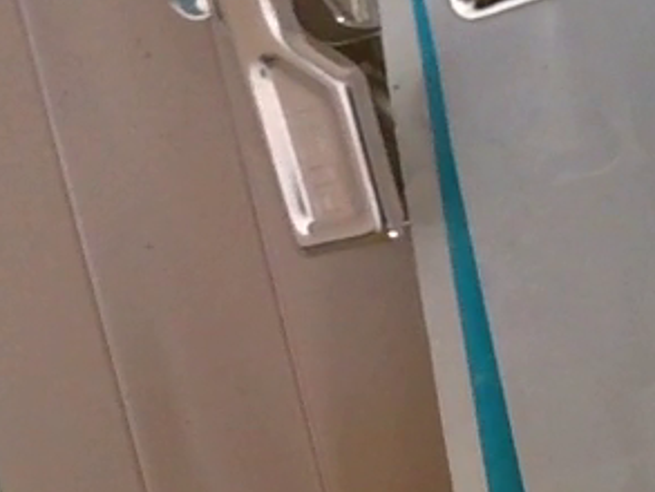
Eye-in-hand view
Input: Give me the depth of the point at (555, 41). Report lengths in metres. Return JSON.
Output: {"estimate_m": 0.072}
Input: how far away is the point at (331, 226) from the camera in this shot
Report lengths in metres. Return JSON.
Output: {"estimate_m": 0.074}
Input: How much distance separates the camera from the point at (222, 244) in metres? Return JSON.
Output: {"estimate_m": 0.088}
Input: Roughly how far is the point at (23, 25) from the point at (559, 124) in the actual scene in metres? Return JSON.
Output: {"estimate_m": 0.055}
